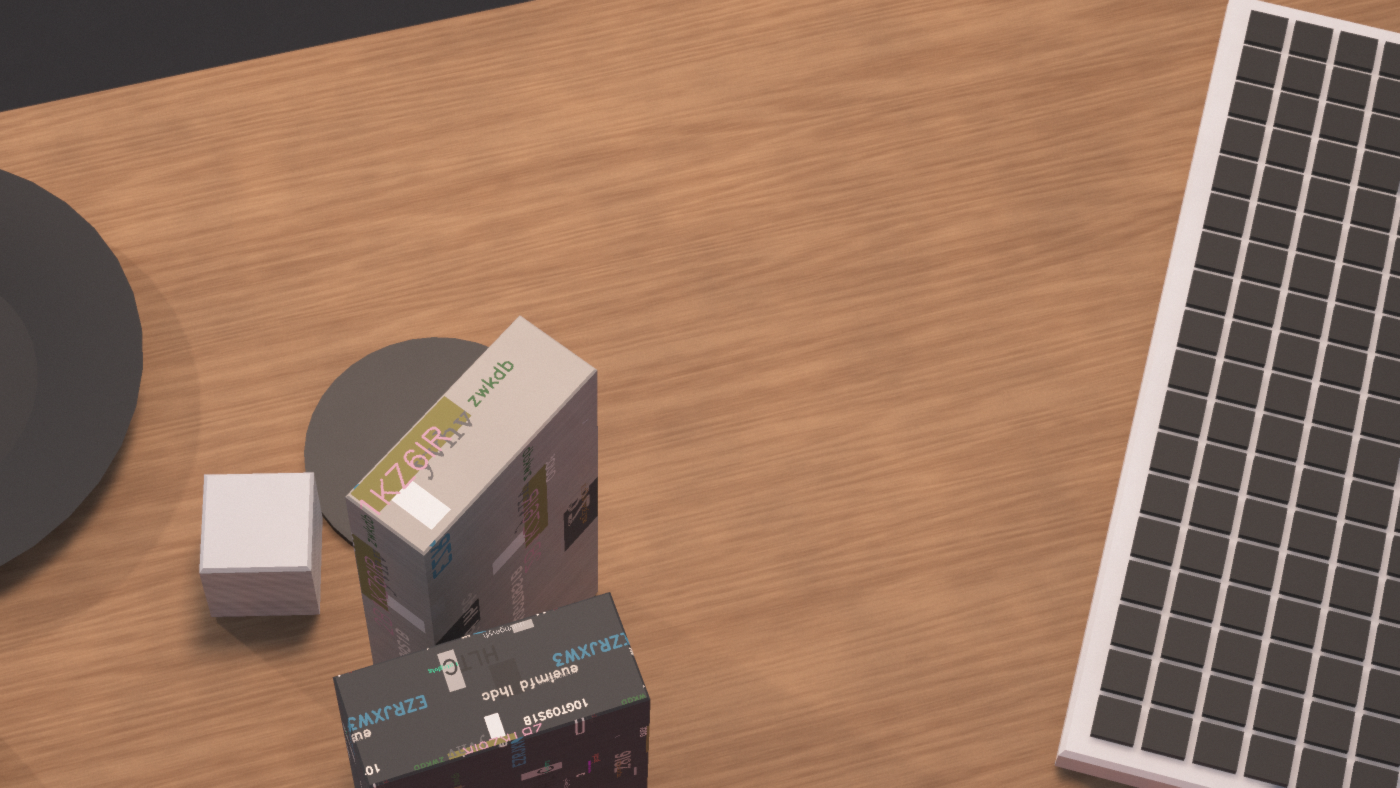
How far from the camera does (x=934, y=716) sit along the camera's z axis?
1.08 metres

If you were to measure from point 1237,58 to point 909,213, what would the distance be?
0.510 ft

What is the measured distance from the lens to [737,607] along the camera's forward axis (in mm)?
1104

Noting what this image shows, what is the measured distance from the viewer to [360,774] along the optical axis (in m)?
0.91

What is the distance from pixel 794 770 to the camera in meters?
1.07

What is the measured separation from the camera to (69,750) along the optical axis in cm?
106.8

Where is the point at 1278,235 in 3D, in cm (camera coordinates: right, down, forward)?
(23.2, -6.3, 117.2)

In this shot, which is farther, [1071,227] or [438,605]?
[1071,227]

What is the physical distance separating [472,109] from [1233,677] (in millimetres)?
389

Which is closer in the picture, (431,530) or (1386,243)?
(431,530)

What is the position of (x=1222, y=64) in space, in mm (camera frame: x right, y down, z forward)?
(217, -137, 1215)

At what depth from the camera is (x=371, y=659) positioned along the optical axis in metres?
1.09

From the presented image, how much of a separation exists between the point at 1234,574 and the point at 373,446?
0.33 m

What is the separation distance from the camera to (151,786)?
1.06 m

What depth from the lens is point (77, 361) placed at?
1.14 meters

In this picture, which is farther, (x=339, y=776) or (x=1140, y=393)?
(x=1140, y=393)

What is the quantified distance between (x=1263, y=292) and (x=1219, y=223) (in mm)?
35
